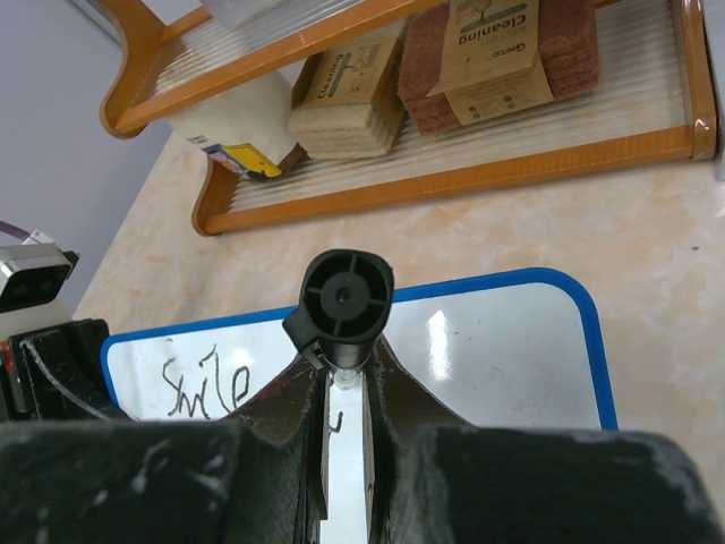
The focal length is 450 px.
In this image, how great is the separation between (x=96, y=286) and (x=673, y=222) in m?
0.708

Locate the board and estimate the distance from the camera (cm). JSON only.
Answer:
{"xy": [504, 341], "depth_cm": 18.0}

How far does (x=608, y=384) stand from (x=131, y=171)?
0.798 metres

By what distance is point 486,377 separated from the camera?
0.185 m

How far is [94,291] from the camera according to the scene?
2.145 ft

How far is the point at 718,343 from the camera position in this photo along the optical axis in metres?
0.246

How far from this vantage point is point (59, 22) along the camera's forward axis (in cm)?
65.1

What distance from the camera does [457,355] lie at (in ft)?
0.619

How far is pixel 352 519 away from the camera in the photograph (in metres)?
0.227

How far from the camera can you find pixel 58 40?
65.2cm

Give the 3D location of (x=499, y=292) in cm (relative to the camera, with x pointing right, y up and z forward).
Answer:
(5.5, -0.7, 17.8)

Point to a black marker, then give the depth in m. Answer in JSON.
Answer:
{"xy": [347, 299], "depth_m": 0.073}

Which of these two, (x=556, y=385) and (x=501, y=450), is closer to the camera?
(x=501, y=450)

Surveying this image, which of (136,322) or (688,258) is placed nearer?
(688,258)

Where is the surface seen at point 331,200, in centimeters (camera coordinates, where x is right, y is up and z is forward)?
(-3.0, 7.4, 43.3)

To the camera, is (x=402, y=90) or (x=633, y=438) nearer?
(x=633, y=438)

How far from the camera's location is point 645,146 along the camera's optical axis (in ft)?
0.970

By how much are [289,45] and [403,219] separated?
0.554 ft

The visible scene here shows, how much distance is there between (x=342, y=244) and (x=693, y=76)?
29.2cm
